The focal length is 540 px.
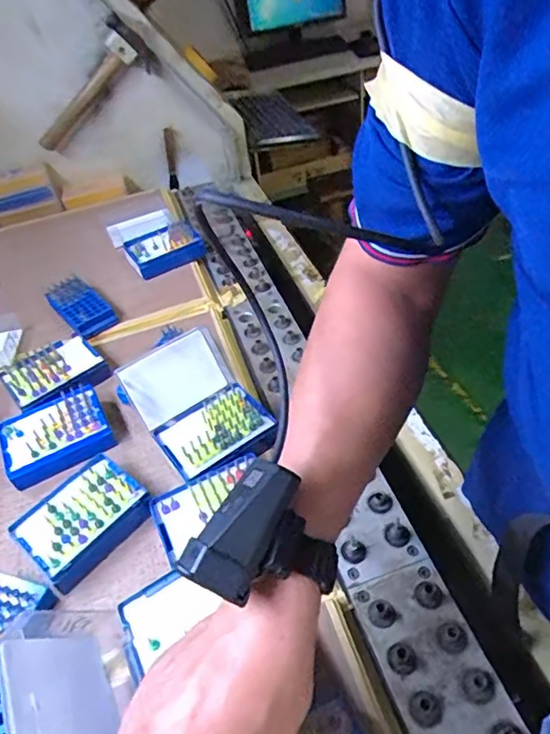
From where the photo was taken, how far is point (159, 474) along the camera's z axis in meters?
0.540

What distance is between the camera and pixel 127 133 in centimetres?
106.1

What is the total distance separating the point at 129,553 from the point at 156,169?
935 mm

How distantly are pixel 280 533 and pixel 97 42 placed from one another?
107.0 centimetres

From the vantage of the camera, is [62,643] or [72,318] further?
[72,318]

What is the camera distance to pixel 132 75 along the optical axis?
3.192ft

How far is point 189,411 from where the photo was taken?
22.40 inches

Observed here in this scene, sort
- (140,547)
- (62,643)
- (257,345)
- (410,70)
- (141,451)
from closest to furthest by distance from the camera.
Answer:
1. (410,70)
2. (62,643)
3. (140,547)
4. (141,451)
5. (257,345)

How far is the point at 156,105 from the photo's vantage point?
1039 mm

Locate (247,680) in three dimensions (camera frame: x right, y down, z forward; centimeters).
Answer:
(-1.4, 15.8, 27.2)

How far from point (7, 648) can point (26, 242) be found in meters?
0.770

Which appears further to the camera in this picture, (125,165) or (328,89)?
(328,89)

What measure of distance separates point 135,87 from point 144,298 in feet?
1.512

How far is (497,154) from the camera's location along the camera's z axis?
0.229 meters

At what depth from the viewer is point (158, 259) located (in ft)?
2.620

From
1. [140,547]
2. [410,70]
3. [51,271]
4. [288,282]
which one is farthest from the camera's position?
[288,282]

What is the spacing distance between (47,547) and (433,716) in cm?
33.3

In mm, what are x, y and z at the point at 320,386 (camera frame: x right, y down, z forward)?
(30, 13, 356)

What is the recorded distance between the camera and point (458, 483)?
574 millimetres

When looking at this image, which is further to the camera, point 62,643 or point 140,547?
point 140,547

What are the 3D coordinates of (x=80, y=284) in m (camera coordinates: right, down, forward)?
(-0.279, -0.119, 0.770)

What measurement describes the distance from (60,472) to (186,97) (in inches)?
32.06

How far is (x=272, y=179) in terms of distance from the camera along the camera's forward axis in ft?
8.159
